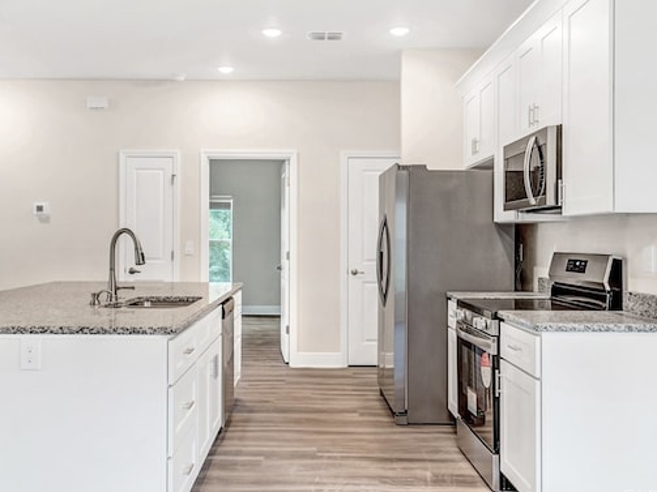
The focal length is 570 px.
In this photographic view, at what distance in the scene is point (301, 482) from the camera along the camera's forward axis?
2.91 metres

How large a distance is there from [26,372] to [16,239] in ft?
12.6

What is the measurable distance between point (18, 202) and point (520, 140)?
184 inches

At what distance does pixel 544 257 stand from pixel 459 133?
4.52 ft

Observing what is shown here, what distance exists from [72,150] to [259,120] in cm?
185

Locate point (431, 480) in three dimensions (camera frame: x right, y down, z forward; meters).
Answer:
(0.53, 1.21, 2.96)

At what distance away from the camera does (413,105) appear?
4.60m

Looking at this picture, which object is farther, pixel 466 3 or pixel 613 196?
pixel 466 3

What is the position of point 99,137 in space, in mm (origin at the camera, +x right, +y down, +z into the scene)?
(-2235, -1060, 5411)

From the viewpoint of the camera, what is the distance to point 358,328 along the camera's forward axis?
561 cm

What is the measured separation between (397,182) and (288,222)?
78.5 inches

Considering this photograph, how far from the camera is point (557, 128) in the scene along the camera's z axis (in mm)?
2719

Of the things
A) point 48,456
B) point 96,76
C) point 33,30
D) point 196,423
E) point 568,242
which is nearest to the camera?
point 48,456

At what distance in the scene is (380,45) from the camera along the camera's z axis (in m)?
4.48

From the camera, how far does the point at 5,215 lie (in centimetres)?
540

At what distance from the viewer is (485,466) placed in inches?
115

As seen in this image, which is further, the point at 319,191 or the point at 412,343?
the point at 319,191

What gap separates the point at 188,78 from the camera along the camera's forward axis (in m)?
5.40

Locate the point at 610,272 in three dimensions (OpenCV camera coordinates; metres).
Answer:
(1.35, 0.12, 2.79)

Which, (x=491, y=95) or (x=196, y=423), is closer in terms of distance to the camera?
(x=196, y=423)

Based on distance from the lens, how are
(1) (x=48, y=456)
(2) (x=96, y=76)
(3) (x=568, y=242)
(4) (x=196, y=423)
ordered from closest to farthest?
(1) (x=48, y=456), (4) (x=196, y=423), (3) (x=568, y=242), (2) (x=96, y=76)

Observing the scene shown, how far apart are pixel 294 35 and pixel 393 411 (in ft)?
9.30

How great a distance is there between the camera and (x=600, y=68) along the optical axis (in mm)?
2383
